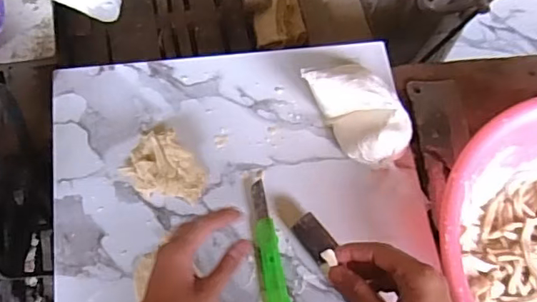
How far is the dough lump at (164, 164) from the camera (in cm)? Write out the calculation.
Endpoints: (139, 137), (196, 202)
Real span ~ 11.5 cm
Span in the image = sqrt((196 - 139)**2 + (202 - 137)**2) = 86 px
Focal length ~ 520 px
Depth = focal length * real span / span in the image = 520 * 11.5 / 86 = 69.5 cm
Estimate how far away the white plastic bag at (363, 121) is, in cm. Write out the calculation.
Endpoints: (335, 65), (388, 165)
Real span ~ 15.2 cm
Span in the image = sqrt((388 - 335)**2 + (165 - 65)**2) = 113 px
Depth = focal length * real span / span in the image = 520 * 15.2 / 113 = 69.9 cm
